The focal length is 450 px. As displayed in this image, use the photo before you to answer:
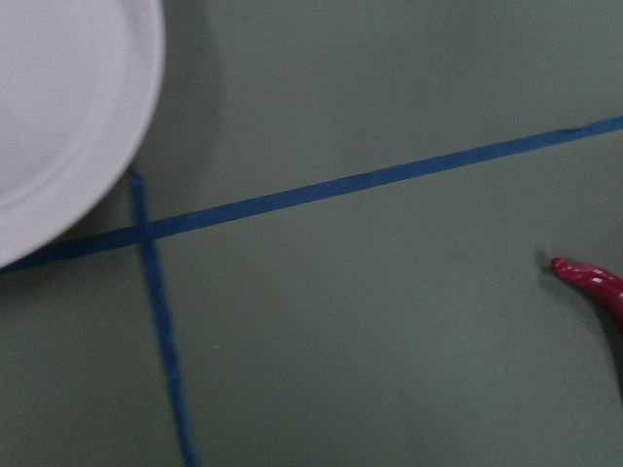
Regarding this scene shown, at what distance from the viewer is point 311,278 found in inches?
10.90

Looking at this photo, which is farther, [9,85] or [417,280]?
[417,280]

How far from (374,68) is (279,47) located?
6.1 cm

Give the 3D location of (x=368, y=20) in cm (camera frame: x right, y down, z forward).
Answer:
(3.6, -13.7, 28.7)

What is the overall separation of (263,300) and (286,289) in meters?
0.015

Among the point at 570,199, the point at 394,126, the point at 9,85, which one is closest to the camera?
the point at 9,85

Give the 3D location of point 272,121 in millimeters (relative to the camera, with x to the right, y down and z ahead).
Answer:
(-24, -69, 271)

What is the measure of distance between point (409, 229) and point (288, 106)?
0.357ft

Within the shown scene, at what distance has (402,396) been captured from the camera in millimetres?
292

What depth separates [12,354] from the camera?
0.779 feet

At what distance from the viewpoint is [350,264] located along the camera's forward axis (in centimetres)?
28.3

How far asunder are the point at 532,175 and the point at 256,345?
223 mm

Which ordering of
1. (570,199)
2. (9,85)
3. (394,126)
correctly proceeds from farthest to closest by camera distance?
1. (570,199)
2. (394,126)
3. (9,85)

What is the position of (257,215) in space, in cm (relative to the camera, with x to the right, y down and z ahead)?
(-3.2, -1.2, 26.9)

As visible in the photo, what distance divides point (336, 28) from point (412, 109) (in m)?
0.070

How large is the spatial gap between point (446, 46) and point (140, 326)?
260 mm

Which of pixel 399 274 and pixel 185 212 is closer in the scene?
pixel 185 212

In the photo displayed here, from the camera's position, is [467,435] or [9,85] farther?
[467,435]

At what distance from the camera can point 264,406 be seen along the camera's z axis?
0.886 ft

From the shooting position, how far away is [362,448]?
28.5 centimetres

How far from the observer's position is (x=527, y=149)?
317 mm

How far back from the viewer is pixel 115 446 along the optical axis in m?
0.250

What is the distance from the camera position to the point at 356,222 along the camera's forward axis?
0.284m
